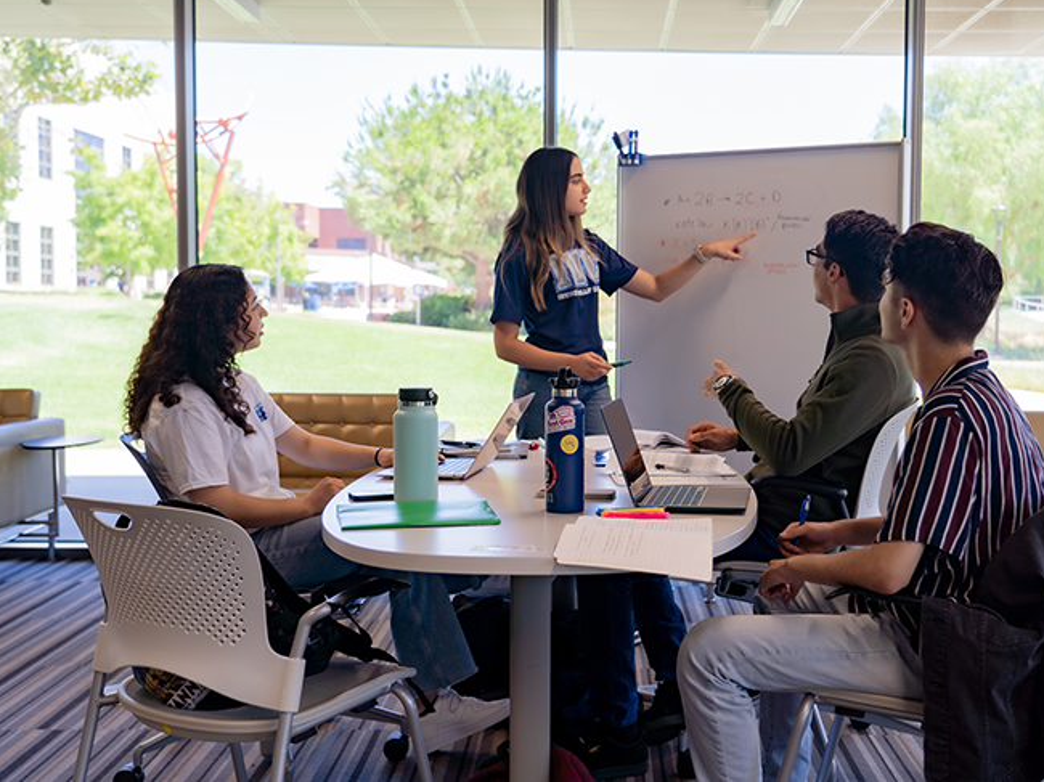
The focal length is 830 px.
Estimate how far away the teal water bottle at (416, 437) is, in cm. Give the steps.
Endpoints: (417, 387), (416, 500)
Physical size ≈ 22.4 cm
Size in pixels = √((417 − 416)² + (500 − 387)²) = 113 px
Distance = focal length × physical size ÷ size in pixels = 830 × 22.4 ÷ 113 = 164.5 cm
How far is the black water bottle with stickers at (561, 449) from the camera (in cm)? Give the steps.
Endpoints: (564, 366), (564, 513)
Physical size ≈ 27.3 cm
Size in pixels = 513 − 366 = 147 px
Distance = focal length × physical size ÷ size in pixels = 830 × 27.3 ÷ 147 = 154.1 cm
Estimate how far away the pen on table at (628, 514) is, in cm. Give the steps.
Endpoints: (597, 513), (669, 513)
Physical size ≈ 13.2 cm
Size in pixels = 669 − 597 = 72 px
Distance = focal length × physical size ÷ size in pixels = 830 × 13.2 ÷ 72 = 152.2 cm
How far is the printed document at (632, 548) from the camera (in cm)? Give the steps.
Endpoints: (555, 547), (712, 550)
Physical size ≈ 24.8 cm
Size in pixels = √((712 − 555)² + (550 − 547)²) = 157 px
Distance = focal length × physical size ÷ size in pixels = 830 × 24.8 ÷ 157 = 131.1 cm
